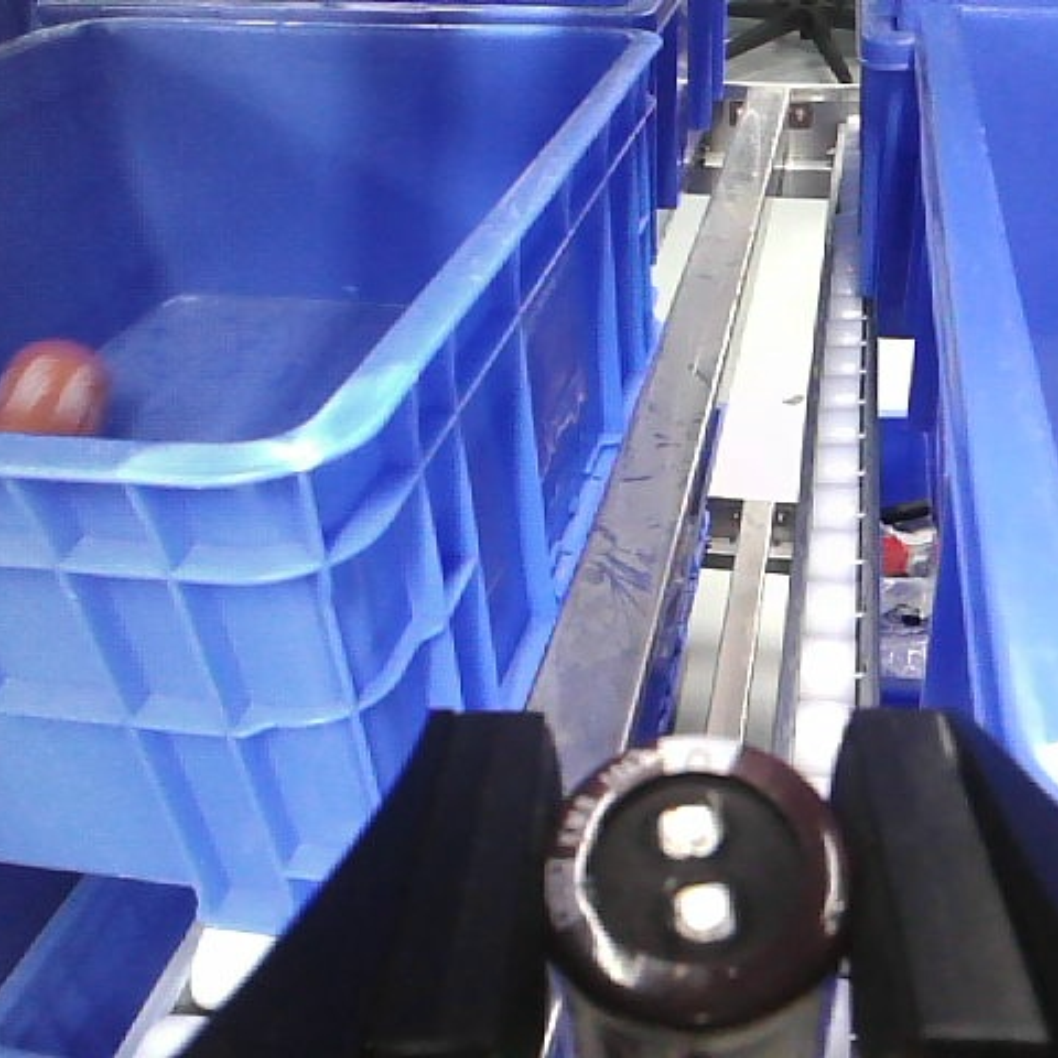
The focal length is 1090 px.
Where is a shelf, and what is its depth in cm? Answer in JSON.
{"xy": [653, 554], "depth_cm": 44.1}
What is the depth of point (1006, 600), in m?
0.19
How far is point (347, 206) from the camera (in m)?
0.63
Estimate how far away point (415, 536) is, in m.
0.28
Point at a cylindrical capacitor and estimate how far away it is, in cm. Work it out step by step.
Pixel: (695, 893)
Opposite edges: (547, 897), (845, 897)
Apparent size = 845 - 547 = 298 px
True size ≈ 2.5 cm
Distance from the camera = focal length × true size / apparent size = 1090 × 2.5 / 298 = 9.1 cm
